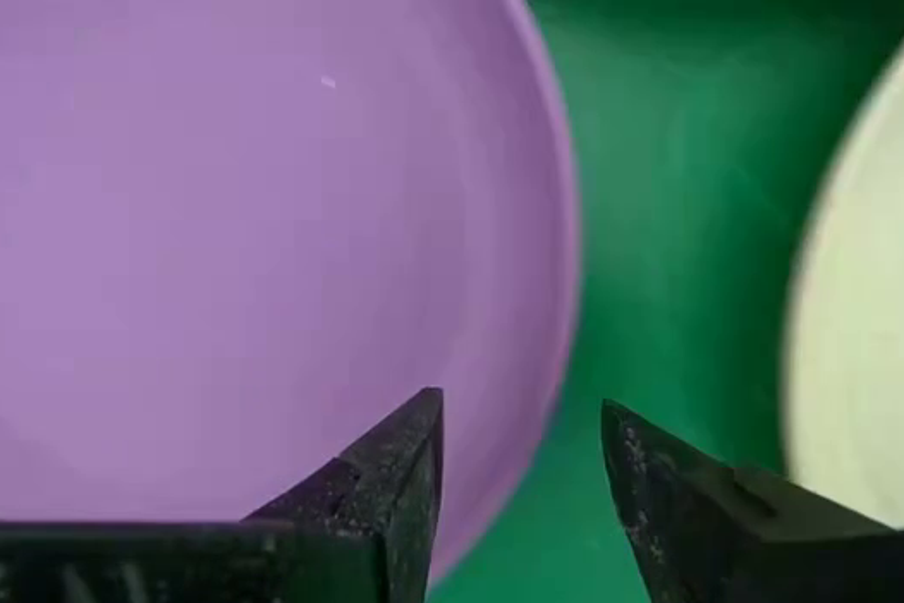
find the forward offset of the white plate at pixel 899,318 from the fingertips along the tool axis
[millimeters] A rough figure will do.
Counting only the direction the gripper points, the white plate at pixel 899,318 is ahead of the jaw tips by 11 mm.
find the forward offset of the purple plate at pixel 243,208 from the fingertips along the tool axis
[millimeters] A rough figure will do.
Counting only the direction the gripper points, the purple plate at pixel 243,208 is ahead of the jaw tips by 42 mm.
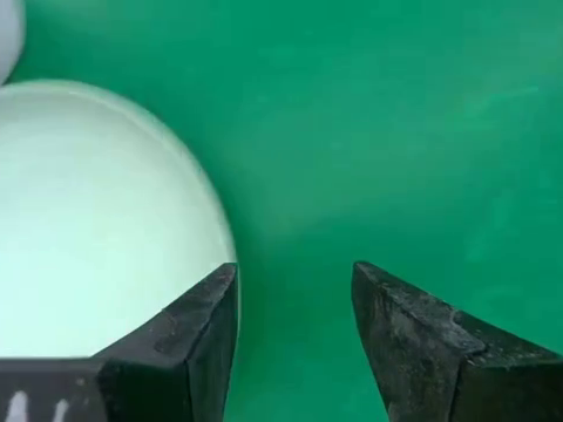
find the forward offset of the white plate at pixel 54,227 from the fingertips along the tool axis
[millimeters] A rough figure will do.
Counting only the direction the gripper points, the white plate at pixel 54,227 is ahead of the jaw tips by 86 mm.
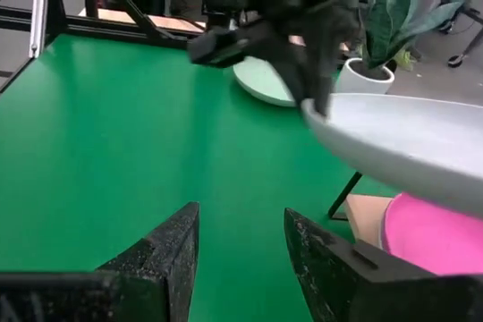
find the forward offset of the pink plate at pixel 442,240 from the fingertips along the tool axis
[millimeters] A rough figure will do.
Counting only the direction the gripper points, the pink plate is ahead of the jaw tips by 151 mm.
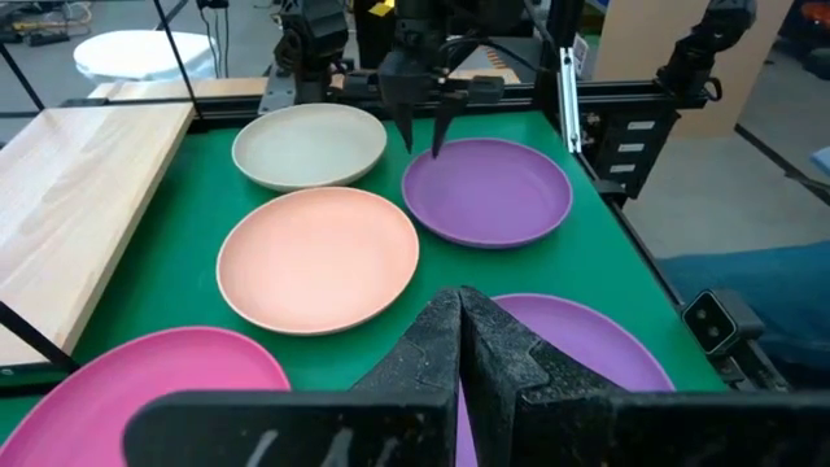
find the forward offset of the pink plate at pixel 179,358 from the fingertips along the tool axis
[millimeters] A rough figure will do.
Counting only the direction the gripper points, the pink plate at pixel 179,358 is ahead of the jaw tips by 197 mm.
